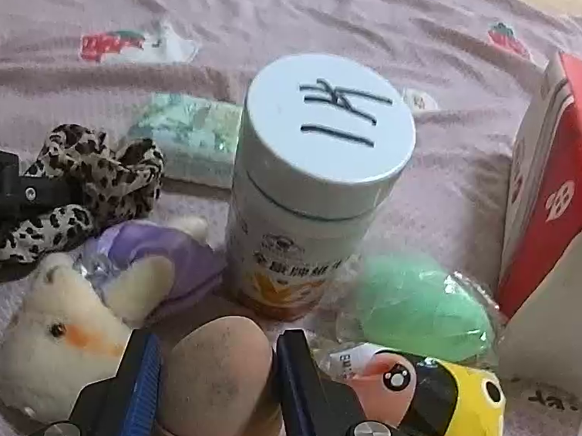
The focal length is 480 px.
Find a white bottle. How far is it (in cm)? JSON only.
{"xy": [315, 186], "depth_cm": 11.5}
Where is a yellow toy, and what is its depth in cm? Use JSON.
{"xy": [439, 402], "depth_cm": 12.7}
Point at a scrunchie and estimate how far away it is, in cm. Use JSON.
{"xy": [99, 171], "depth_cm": 19.6}
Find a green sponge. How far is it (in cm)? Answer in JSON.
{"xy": [423, 310], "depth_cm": 15.0}
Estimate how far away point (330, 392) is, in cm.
9.2
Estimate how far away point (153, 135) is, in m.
0.22
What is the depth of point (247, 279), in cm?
17.2
